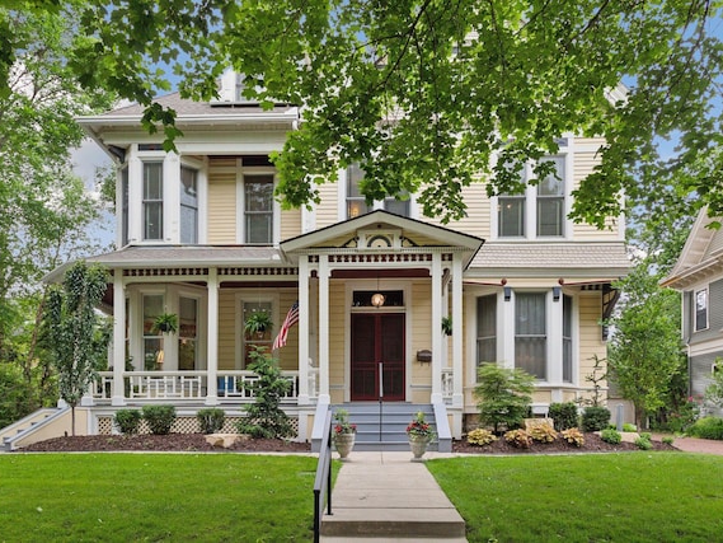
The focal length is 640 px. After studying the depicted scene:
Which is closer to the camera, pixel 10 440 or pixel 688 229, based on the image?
pixel 10 440

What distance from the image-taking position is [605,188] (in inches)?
352

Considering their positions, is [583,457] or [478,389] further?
[478,389]

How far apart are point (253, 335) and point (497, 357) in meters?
6.10

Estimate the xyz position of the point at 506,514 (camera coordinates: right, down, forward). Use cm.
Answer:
(156, 262, 689)

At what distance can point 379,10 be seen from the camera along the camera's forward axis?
800 centimetres

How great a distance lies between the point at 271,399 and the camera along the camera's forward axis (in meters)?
12.9

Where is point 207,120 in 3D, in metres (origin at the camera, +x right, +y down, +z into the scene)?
(-3.72, -3.66, 15.28)

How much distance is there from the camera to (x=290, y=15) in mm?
7845

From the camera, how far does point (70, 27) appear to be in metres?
17.6

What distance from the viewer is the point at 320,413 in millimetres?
12516

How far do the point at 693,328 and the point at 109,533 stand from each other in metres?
25.0

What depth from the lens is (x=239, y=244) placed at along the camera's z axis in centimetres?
1617

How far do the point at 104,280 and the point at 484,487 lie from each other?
9207mm

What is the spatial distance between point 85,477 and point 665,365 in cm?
1374

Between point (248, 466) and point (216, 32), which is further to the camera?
point (248, 466)

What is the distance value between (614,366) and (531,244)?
4134 millimetres

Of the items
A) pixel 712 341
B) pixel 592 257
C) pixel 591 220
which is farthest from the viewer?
pixel 712 341

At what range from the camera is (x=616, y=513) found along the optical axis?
703 centimetres

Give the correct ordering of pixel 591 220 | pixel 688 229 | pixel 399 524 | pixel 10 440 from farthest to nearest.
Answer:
pixel 688 229
pixel 10 440
pixel 591 220
pixel 399 524

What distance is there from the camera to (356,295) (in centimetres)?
1565

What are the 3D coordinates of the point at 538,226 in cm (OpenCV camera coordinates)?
(435, -110, 1577)

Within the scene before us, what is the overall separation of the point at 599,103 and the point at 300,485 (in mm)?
6684
